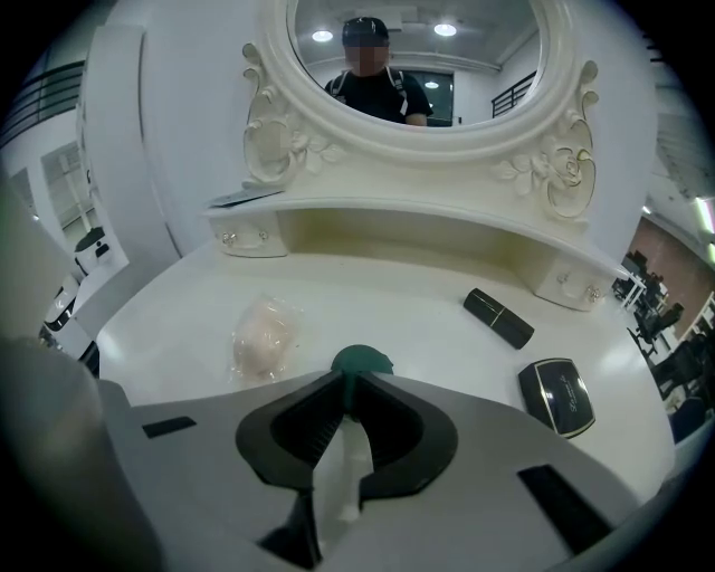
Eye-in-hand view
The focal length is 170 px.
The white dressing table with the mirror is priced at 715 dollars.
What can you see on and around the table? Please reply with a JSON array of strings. ["white dressing table", "oval mirror", "small drawers", "black tube", "black case with gold trim", "pale item in clear plastic", "dark green round object", "gripper"]
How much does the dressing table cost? The dressing table costs 715 dollars.
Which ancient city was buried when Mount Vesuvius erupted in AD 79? The Roman city of Pompeii was buried by the eruption.
Estimate the real-world distance between point (215,383) and the green cap at (361,361). Reply in plain English. The distance separating point (215,383) and the green cap at (361,361) is roughly 12.0 cm.
Pick the nearer of point (218,228) and point (441,209). Reply in plain English. Checking point (218,228) against point (441,209), the one with less depth is point (441,209).
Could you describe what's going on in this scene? A gripper with black jaws is reaching over a white dressing table with a carved mirror, and a dark green round object is at its tips. A few small items lie on the tabletop, and a person in a dark cap is reflected in the mirror. Office-style chairs and bright lights can be seen in the background.
How far is the green cap at (361,361) from me, looking through this camera? Reply in plain English. The green cap at (361,361) is at a depth of 11.4 cm.
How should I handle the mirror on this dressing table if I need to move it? Gently, holding it by the frame.
